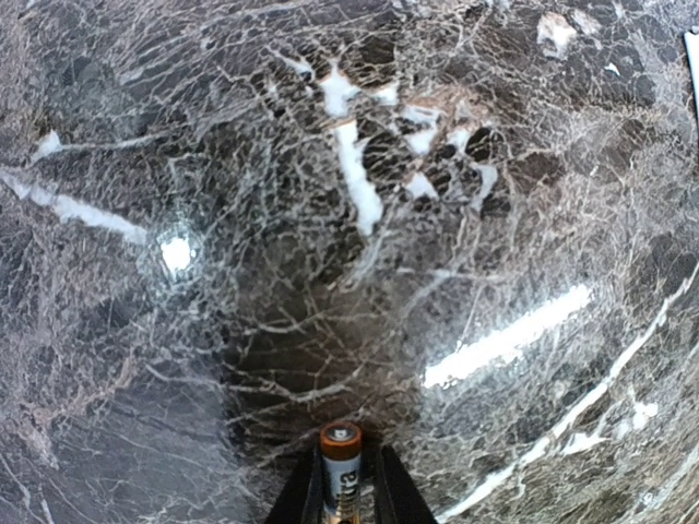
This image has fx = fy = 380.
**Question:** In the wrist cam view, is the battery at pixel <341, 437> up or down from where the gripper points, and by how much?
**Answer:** Up: 12mm

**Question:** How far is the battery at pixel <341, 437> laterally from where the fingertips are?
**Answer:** Left: 2mm

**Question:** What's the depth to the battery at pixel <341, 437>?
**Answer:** 87mm

